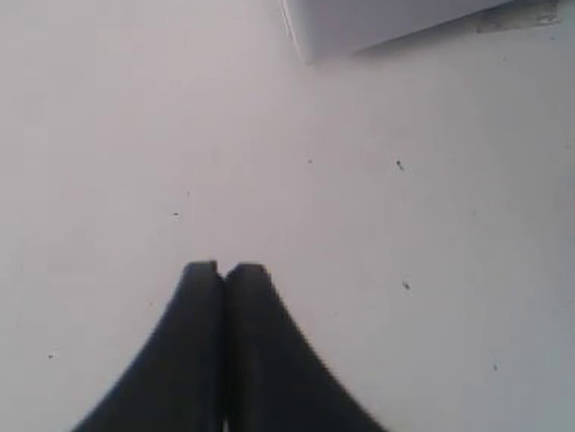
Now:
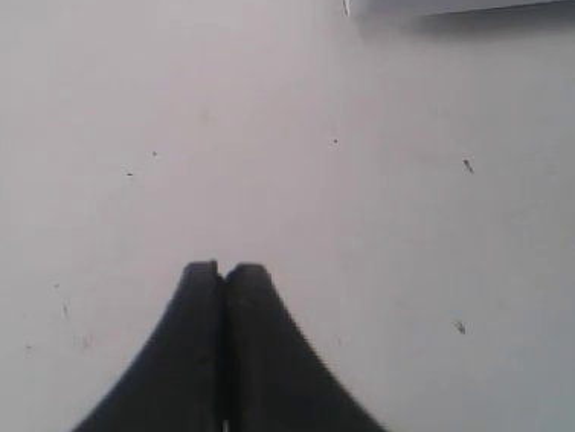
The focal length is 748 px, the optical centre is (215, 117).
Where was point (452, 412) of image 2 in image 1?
[403, 342]
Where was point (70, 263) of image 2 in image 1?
[154, 287]
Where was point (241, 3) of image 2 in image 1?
[221, 49]
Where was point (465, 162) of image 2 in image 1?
[398, 162]
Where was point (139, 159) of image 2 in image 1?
[179, 200]
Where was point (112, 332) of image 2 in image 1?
hidden
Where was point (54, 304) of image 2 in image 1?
[151, 318]
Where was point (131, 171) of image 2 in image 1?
[176, 211]
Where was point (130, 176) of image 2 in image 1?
[176, 215]
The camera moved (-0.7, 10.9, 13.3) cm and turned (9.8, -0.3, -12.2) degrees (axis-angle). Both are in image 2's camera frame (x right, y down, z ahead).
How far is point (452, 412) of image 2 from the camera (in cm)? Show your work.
Match in image 1: (403, 342)
Lens distortion: small
Without the rotation = (403, 342) rotated by (-9.8, 0.3, 12.2) degrees = (351, 529)
Shift in y = 529 − 412 = 117 px
Pixels from centre = 529 − 117 = 412 px
Depth = (focal length × move down − pixels from centre × move ahead) / shift = (748 × 10.9 − 412 × 13.3) / 117 = (8153.2 − 5479.6) / 117 = 2673.6 / 117 = 22.9 cm
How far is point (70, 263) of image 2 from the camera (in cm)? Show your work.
Match in image 1: (154, 287)
Lens distortion: small
Without the rotation = (154, 287) rotated by (-9.8, 0.3, 12.2) degrees = (104, 410)
Shift in y = 410 − 263 = 147 px
Pixels from centre = 410 − 117 = 293 px
Depth = (focal length × move down − pixels from centre × move ahead) / shift = (748 × 10.9 − 293 × 13.3) / 147 = (8153.2 − 3896.9) / 147 = 4256.3 / 147 = 29.0 cm
